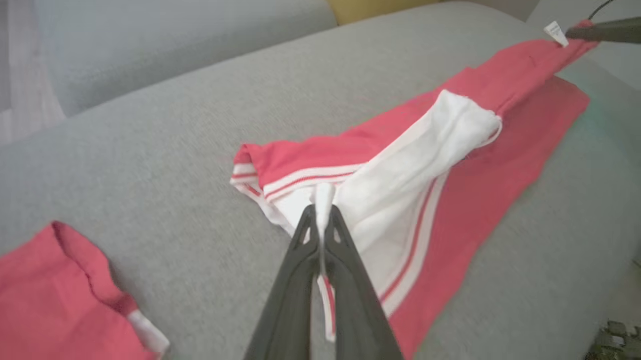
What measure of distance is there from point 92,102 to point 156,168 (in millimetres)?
287

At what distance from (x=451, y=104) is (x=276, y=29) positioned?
0.455 metres

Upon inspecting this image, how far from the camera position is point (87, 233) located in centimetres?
17.7

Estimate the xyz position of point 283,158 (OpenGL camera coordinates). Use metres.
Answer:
(-0.029, 0.025, -0.188)

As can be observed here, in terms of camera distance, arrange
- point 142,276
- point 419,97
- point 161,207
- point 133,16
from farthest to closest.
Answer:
point 133,16
point 419,97
point 161,207
point 142,276

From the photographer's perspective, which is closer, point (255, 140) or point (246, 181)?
point (246, 181)

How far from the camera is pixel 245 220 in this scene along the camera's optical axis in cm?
18.9

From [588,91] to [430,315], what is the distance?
446 mm

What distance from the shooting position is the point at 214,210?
19.2 cm

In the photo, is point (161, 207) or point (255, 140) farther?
point (255, 140)

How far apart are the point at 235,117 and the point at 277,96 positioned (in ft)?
0.173

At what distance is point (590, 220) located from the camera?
9.05 inches

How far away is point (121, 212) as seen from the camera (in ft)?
0.613

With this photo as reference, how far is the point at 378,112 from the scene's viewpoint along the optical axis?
261 mm

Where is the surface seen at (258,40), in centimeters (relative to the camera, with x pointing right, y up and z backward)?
(-11.7, 28.6, -45.7)

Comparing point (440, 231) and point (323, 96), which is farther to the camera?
point (323, 96)

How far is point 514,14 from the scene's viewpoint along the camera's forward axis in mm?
634

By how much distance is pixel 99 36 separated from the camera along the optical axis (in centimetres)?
36.9

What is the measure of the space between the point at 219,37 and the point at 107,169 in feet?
1.078

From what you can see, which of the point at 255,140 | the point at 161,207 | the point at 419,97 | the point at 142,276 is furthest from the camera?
the point at 419,97

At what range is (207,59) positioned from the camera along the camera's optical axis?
16.61 inches

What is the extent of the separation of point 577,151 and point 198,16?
59.5cm

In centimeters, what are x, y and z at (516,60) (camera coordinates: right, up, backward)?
(23.8, 15.9, -28.6)
